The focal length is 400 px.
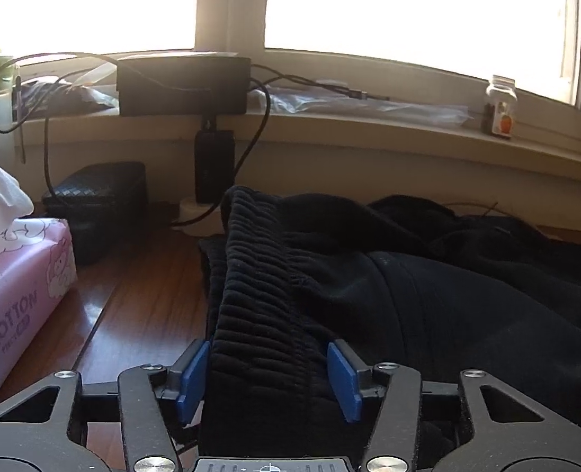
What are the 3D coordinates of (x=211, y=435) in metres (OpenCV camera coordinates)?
(-0.027, 0.068, 0.122)

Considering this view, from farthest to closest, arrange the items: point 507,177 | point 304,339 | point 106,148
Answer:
point 507,177 > point 106,148 > point 304,339

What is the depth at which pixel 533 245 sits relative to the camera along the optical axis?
0.35 m

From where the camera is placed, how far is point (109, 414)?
3.45 inches

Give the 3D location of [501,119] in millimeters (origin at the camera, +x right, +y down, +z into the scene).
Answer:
(285, -158, 465)

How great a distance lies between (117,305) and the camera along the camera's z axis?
0.855ft

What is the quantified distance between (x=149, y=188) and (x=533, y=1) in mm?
670

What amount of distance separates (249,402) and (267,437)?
0.047 feet

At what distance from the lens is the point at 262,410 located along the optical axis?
5.04 inches

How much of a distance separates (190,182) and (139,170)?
61 millimetres

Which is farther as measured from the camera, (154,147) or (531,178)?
(531,178)

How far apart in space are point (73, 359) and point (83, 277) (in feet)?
0.33

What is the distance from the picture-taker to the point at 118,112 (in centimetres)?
36.5

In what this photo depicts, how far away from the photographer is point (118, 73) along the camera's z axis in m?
0.33

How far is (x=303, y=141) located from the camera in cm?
40.3

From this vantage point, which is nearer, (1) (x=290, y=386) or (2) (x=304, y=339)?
(1) (x=290, y=386)

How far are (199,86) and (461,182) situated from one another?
0.33 metres

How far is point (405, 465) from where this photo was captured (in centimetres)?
6.2

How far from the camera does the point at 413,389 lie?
0.09 m

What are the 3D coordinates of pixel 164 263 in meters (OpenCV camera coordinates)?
(-0.106, 0.023, 0.323)

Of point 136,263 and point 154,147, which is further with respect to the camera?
point 154,147

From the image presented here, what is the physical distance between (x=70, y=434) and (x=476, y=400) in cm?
9.0

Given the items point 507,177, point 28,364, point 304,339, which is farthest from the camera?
point 507,177
